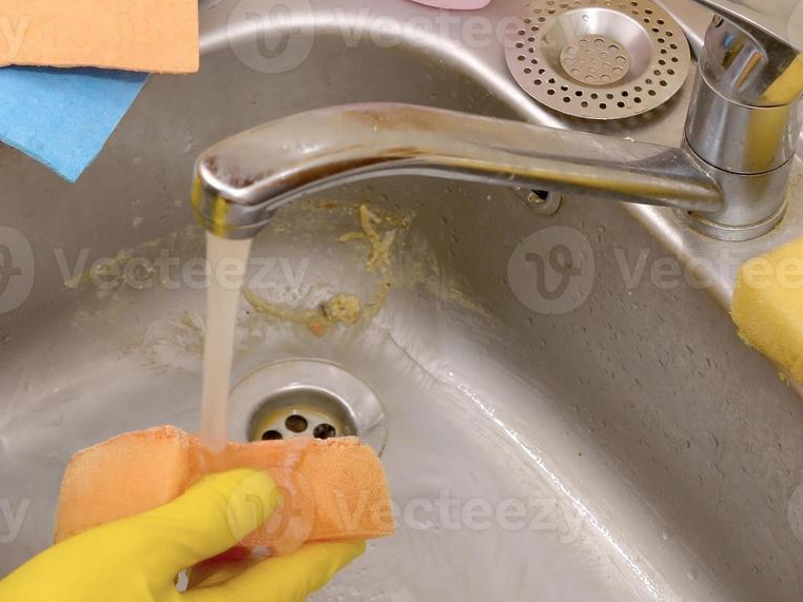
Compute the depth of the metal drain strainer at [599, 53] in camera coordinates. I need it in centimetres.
87.3
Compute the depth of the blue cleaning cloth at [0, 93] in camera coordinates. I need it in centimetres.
84.6
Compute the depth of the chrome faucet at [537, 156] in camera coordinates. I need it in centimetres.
73.1
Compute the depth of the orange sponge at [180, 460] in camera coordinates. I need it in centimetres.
79.5
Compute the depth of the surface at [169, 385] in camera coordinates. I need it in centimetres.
93.5
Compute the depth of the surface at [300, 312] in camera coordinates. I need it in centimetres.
95.6
